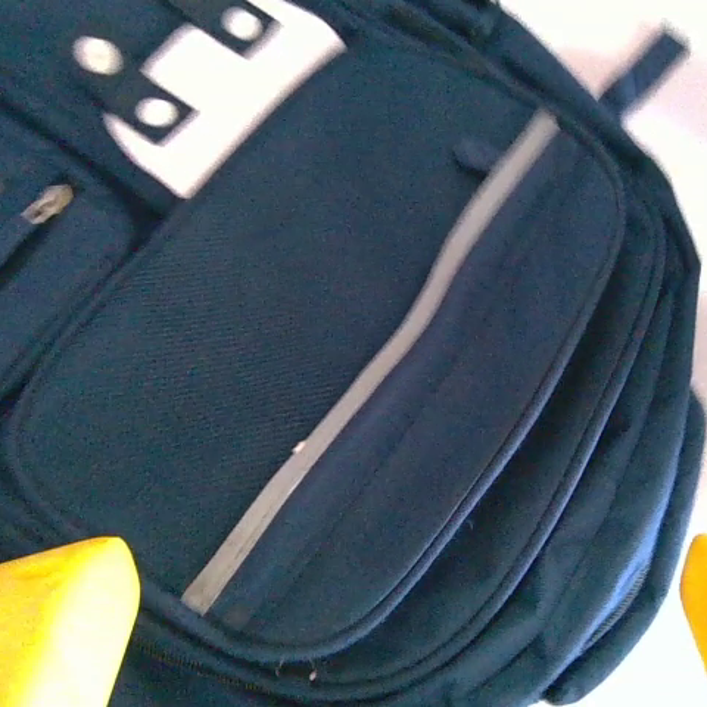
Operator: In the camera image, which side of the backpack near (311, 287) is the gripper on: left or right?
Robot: right
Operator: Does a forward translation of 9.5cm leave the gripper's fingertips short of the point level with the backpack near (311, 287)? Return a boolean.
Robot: True
